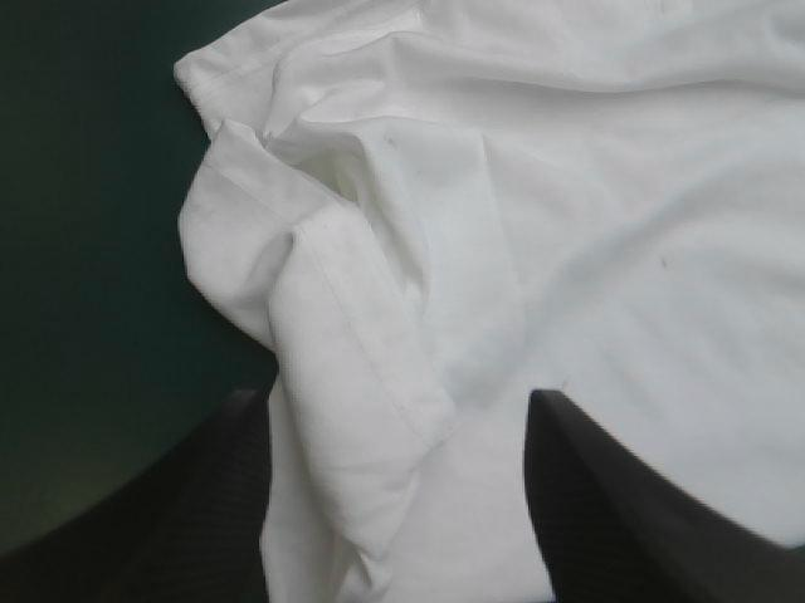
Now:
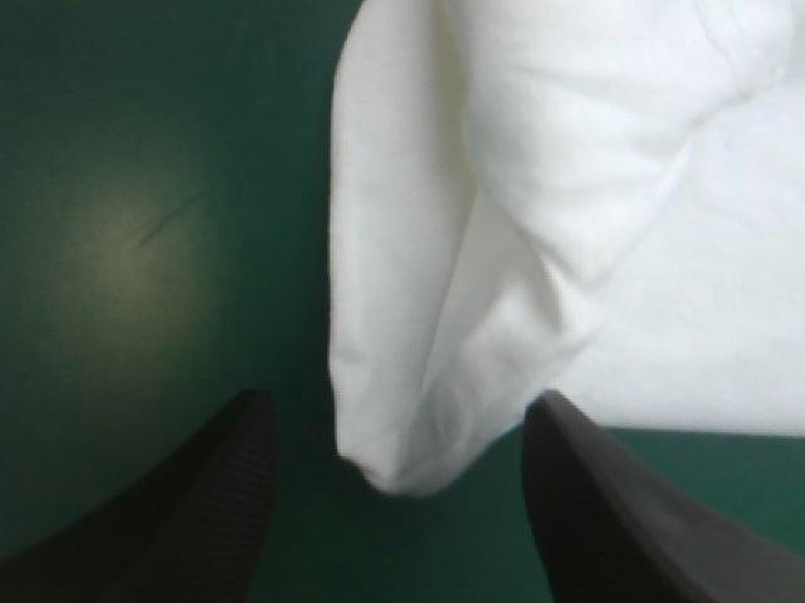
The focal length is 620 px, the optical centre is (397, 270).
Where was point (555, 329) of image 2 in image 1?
[369, 586]
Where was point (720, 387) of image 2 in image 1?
[495, 586]
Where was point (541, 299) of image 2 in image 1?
[361, 571]
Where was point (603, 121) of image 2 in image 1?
[369, 482]
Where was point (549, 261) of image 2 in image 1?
[360, 553]
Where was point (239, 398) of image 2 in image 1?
on the gripper
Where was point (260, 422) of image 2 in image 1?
on the gripper
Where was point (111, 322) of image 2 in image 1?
out of view
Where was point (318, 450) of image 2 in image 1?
out of view
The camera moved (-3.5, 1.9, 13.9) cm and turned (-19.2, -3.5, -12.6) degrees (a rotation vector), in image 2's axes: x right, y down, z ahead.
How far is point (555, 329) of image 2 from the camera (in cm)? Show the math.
Same point in image 1: (369, 586)
Lens distortion: small
Without the rotation = (369, 586) rotated by (19.2, 3.5, 12.6) degrees = (368, 348)
Parallax in x = 368 − 555 = -187 px
Pixels from centre = 368 − 397 = -29 px
Depth = (focal length × move right − pixels from centre × move ahead) ÷ parallax = (620 × (-3.5) − (-29) × 13.9) ÷ (-187) = (-2170 − (-403.1)) ÷ (-187) = -1766.9 ÷ (-187) = 9.4 cm
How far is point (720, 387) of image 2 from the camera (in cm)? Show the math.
Same point in image 1: (495, 586)
Lens distortion: small
Without the rotation = (495, 586) rotated by (19.2, 3.5, 12.6) degrees = (479, 374)
Parallax in x = 479 − 720 = -241 px
Pixels from centre = 479 − 397 = 82 px
Depth = (focal length × move right − pixels from centre × move ahead) ÷ parallax = (620 × (-3.5) − 82 × 13.9) ÷ (-241) = (-2170 − 1139.8) ÷ (-241) = -3309.8 ÷ (-241) = 13.7 cm
